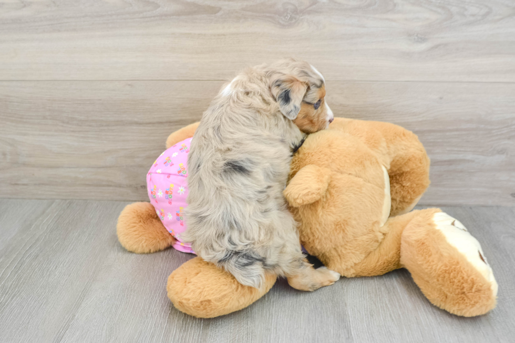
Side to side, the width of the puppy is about 118 millimeters.
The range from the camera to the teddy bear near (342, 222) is 594 millimeters.
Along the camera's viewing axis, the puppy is 562 millimeters out.
